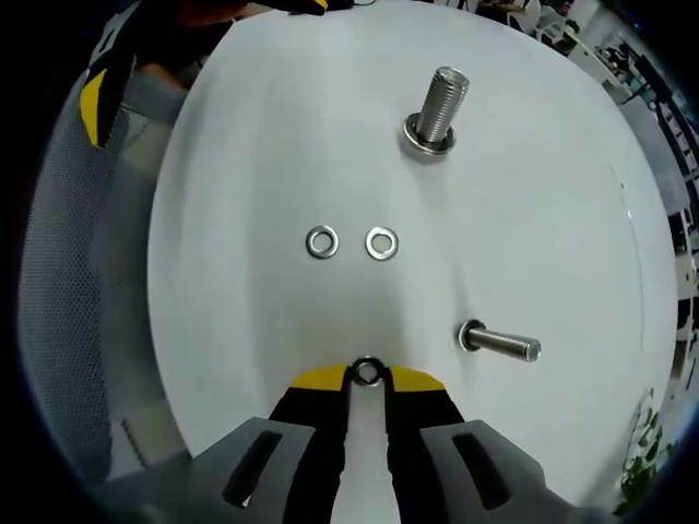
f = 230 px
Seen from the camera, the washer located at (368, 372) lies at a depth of 12.0 centimeters.
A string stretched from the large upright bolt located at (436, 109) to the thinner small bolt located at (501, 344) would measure 12.2 centimeters.
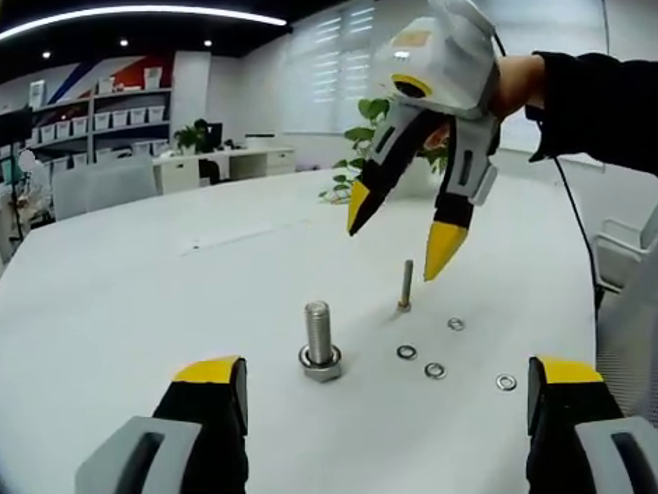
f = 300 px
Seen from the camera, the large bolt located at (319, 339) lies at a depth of 21.8 centimeters.
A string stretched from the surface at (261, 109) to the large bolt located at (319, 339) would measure 565.8 centimeters.
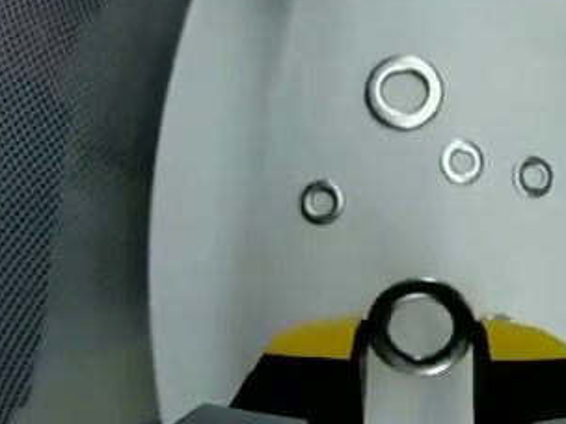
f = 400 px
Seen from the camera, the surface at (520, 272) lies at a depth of 14.8 centimeters.
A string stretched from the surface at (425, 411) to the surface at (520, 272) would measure 7.7 centimeters.
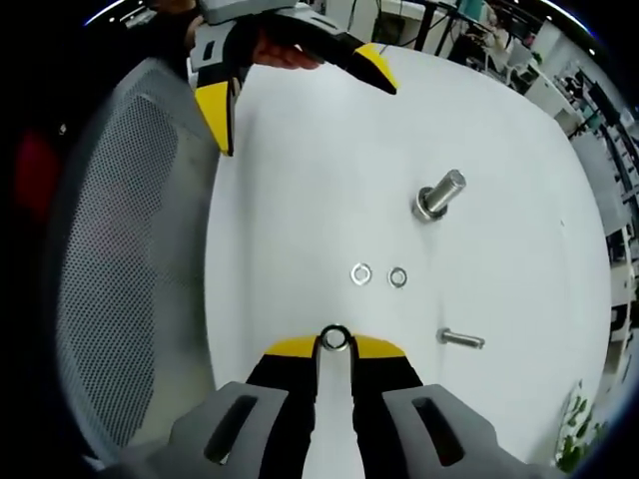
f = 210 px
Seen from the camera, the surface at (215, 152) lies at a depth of 23.6 centimeters.
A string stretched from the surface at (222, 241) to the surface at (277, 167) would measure 9.7 centimeters.
